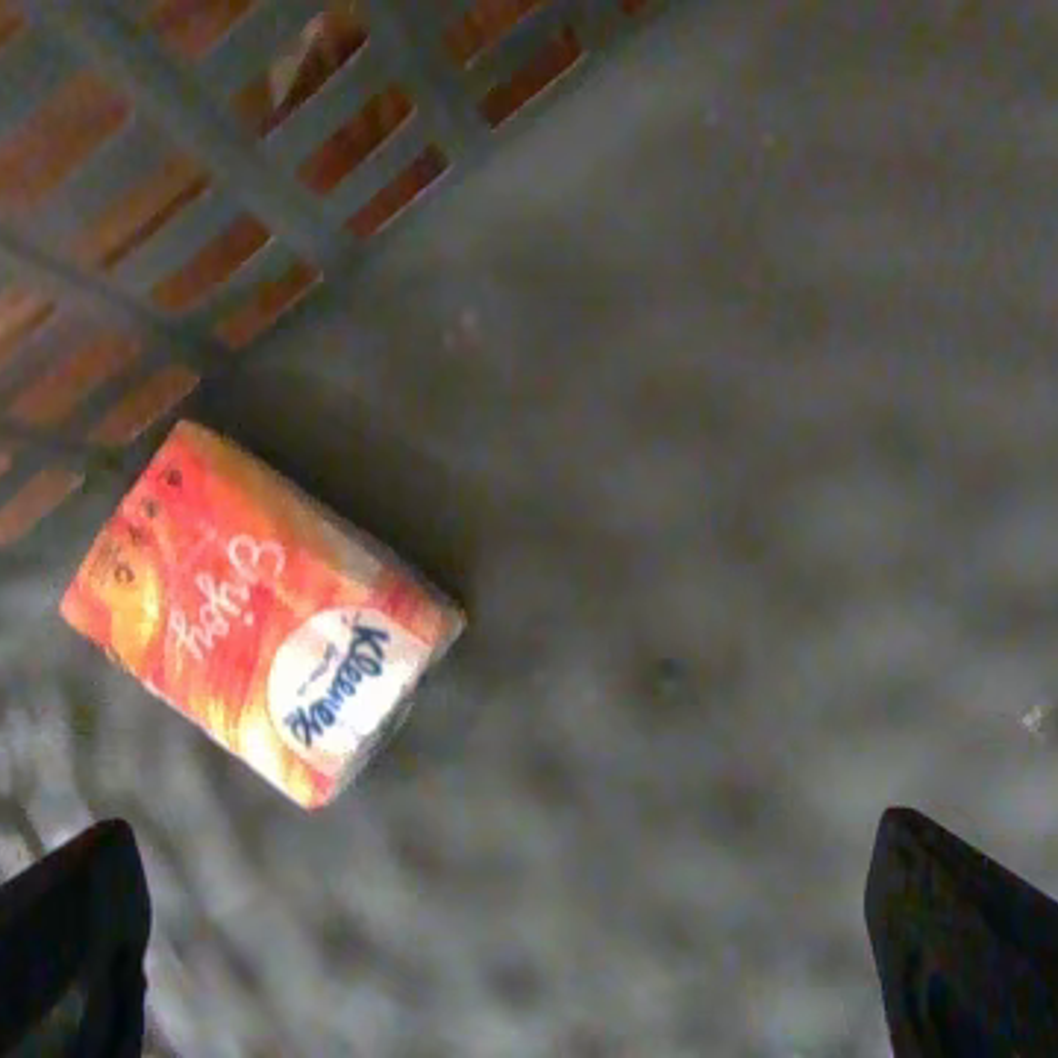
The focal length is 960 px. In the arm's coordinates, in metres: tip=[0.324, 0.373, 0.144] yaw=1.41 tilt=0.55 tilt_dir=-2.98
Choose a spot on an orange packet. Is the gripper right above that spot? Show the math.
Orange packet: pixel (248, 603)
Spot straight below the gripper: (611, 715)
Offset right in the picture: about -0.073 m
Offset up in the picture: about 0.024 m
Picture right, in the arm's axes = (cos(yaw), sin(yaw)) = (cos(1.41), sin(1.41)) = (0.160, 0.987)
Picture up, in the arm's axes = (-sin(yaw), cos(yaw)) = (-0.987, 0.160)
Move = offset right * picture right + offset up * picture up = -0.073 * (0.160, 0.987) + 0.024 * (-0.987, 0.160) = (-0.035, -0.068) m
Goal = tip + move = (0.324, 0.373) + (-0.035, -0.068) = (0.289, 0.305) m
Distance to move = sqrt((-0.035)^2 + (-0.068)^2) = 0.076 m
Lined up (within 0.02 m)? 0.076 >= 0.02, so no
